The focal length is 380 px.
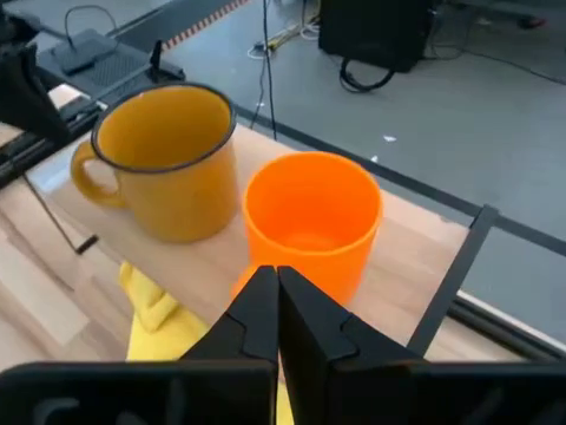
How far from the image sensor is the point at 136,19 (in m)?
2.741

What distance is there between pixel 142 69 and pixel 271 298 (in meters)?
1.204

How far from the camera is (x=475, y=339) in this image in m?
0.434

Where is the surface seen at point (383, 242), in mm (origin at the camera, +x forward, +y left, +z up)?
(335, -84, -26)

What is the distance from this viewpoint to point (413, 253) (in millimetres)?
327

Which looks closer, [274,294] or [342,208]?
[274,294]

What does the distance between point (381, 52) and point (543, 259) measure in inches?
53.42

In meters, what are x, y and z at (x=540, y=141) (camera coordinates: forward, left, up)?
(1.889, -1.182, 0.328)

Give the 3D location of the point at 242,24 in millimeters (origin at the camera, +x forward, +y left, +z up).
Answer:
(2735, 293, 1338)

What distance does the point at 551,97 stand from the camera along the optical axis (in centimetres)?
211.3

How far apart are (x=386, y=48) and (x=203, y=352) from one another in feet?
7.868

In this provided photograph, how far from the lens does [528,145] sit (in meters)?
1.870

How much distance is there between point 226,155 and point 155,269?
0.377 ft

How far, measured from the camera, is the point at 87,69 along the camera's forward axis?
113.6 cm

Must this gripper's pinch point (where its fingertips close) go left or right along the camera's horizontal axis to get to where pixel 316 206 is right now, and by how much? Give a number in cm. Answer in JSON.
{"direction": "right", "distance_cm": 2.4}

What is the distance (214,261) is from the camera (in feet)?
1.053

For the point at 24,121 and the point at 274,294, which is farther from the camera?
the point at 24,121

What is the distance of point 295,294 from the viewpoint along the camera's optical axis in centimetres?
8.7

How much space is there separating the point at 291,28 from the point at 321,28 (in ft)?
1.399

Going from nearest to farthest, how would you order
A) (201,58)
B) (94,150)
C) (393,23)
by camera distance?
(94,150) < (393,23) < (201,58)

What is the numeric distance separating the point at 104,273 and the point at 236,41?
2.423m

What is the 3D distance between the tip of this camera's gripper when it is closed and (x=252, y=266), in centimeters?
15.5

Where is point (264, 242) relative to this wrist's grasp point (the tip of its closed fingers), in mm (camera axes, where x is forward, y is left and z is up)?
(116, 11, 2)

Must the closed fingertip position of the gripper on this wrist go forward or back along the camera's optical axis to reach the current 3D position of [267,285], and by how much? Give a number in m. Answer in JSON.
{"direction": "back", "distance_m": 0.018}

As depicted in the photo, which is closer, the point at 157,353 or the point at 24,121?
the point at 24,121

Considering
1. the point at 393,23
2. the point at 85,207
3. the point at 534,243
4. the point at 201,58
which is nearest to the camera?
the point at 85,207

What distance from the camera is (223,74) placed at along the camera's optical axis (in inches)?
91.20
